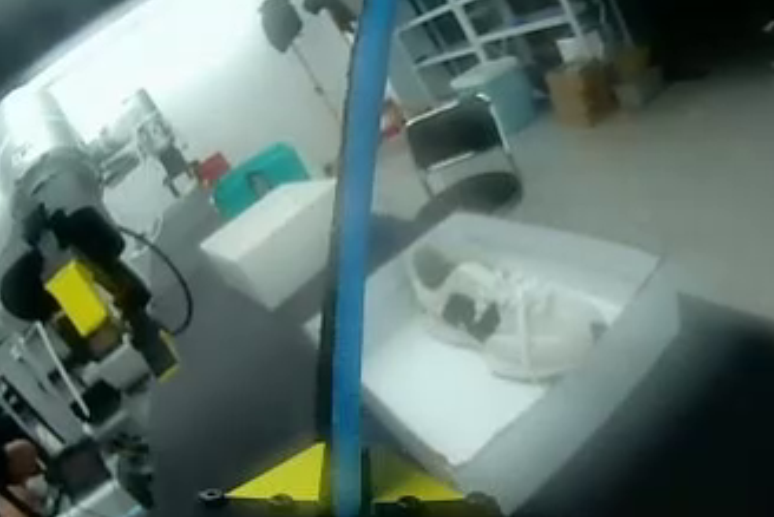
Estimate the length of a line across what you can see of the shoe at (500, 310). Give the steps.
Physical size ~ 10.1 cm
Edges: (485, 358), (513, 272)
Size in the image = sqrt((513 - 485)**2 + (358 - 272)**2) = 90 px
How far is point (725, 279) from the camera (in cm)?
131.6
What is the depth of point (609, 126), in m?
2.733
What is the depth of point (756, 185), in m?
1.548
